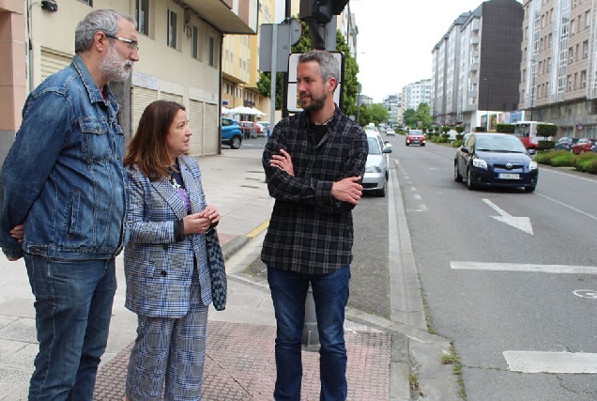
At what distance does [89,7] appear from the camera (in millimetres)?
14680

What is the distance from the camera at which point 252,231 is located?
9508 millimetres

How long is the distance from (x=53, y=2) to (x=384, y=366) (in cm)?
1142

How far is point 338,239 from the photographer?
10.1 ft

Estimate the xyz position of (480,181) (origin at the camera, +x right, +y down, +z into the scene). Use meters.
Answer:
(4.88, -0.50, 16.28)

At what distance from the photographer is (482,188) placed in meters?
17.2

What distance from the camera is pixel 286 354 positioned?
3.23 m

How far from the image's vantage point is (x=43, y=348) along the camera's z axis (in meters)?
2.55

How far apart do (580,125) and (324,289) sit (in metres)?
70.0

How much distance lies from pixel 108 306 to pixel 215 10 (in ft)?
70.5

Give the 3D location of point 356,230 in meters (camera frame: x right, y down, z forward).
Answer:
(0.98, 0.51, 10.28)

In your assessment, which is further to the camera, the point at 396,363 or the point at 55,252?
the point at 396,363

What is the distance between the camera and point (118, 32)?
99.0 inches

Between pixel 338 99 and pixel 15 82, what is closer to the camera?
pixel 338 99

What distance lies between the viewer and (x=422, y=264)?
790cm

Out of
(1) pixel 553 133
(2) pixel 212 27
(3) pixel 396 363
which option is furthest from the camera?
(1) pixel 553 133

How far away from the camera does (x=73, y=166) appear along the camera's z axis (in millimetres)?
2383

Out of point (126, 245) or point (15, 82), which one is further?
point (15, 82)

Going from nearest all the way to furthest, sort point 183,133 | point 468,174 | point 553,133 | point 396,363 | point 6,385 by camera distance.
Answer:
point 183,133 → point 6,385 → point 396,363 → point 468,174 → point 553,133

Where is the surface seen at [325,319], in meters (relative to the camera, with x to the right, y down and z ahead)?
(0.14, 0.62, 3.17)

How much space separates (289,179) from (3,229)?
1.29m

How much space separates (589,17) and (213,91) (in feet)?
167

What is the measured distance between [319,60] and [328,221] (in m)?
0.81
